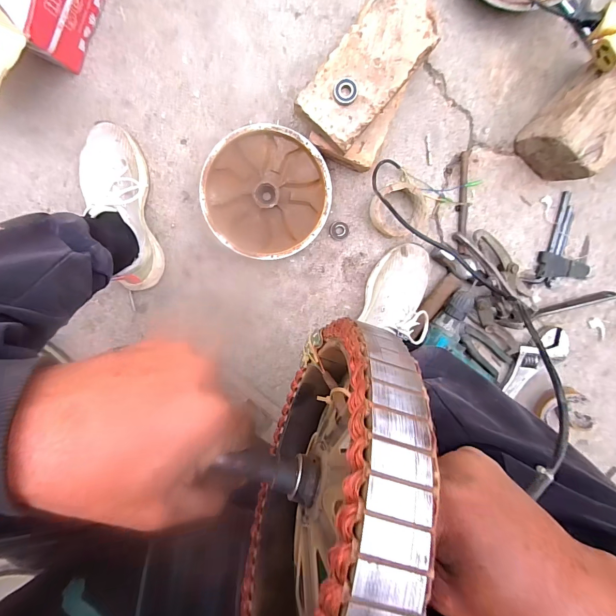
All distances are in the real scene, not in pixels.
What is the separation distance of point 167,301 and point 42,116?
1.242 ft

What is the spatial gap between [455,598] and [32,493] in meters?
0.20

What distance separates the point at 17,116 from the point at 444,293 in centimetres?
81.3

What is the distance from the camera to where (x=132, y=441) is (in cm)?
15.3

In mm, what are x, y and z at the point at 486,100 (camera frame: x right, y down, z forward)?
(310, -363, 598)

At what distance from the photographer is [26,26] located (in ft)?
1.37

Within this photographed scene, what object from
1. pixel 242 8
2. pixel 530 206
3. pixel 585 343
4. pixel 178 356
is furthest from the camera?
pixel 585 343

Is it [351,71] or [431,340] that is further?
[431,340]

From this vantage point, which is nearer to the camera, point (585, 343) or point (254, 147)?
point (254, 147)

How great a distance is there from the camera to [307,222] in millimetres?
598

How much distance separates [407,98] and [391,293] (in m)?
0.34

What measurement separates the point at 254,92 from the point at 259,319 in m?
0.40

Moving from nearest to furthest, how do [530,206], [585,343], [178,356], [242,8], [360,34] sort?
[178,356] < [360,34] < [242,8] < [530,206] < [585,343]

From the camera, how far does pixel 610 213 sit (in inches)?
26.13

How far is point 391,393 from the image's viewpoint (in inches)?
5.86

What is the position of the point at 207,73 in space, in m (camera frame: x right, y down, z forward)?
(-0.172, -0.400, 0.556)

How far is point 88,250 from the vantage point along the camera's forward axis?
420 mm

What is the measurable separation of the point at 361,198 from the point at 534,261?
35.0 cm

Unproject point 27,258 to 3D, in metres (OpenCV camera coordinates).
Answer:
(-0.286, -0.051, 0.334)

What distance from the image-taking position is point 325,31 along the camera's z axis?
0.55 metres

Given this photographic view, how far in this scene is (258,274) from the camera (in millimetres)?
637

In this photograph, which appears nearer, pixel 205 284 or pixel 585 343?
pixel 205 284

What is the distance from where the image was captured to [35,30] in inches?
17.01
